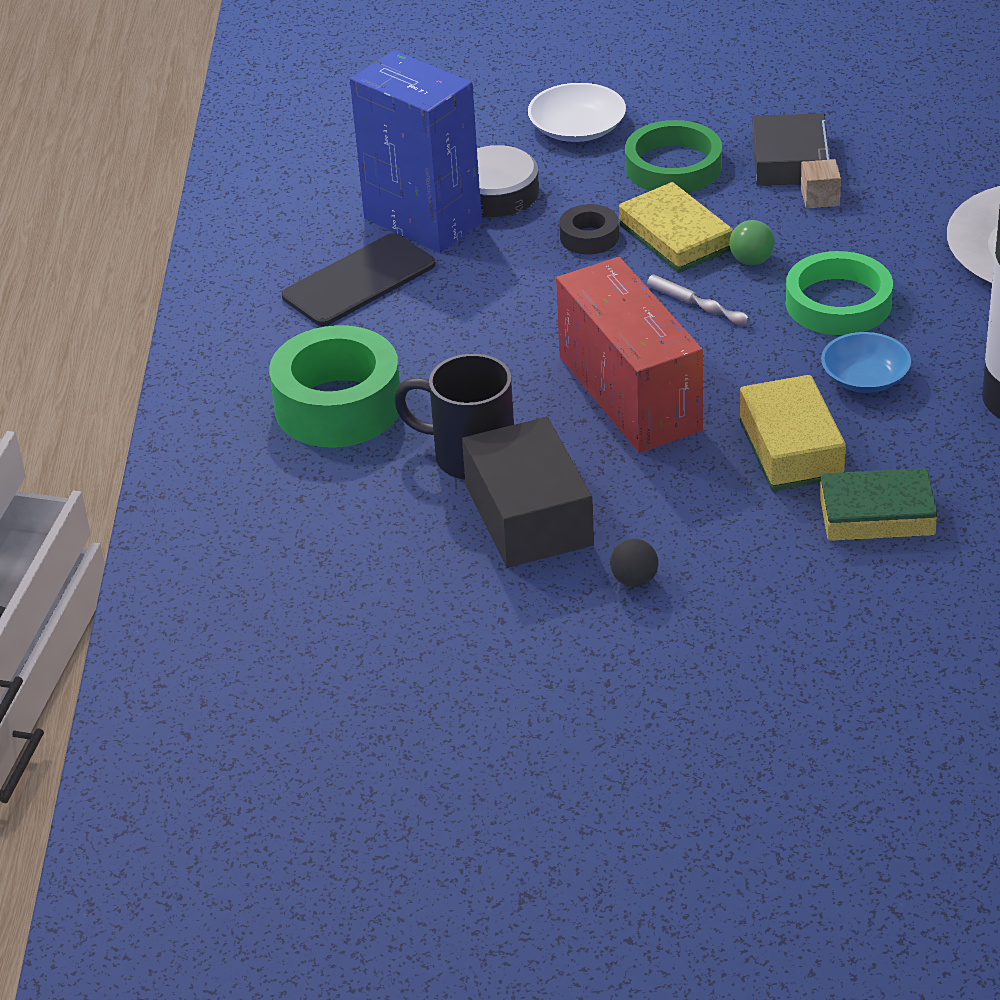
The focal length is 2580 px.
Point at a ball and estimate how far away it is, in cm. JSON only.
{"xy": [752, 242], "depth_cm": 243.0}
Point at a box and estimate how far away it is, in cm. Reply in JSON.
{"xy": [787, 146], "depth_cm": 255.9}
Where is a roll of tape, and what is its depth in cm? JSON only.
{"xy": [832, 315], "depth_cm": 235.9}
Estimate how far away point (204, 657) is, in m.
2.095
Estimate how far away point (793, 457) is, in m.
2.192
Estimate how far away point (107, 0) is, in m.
4.510
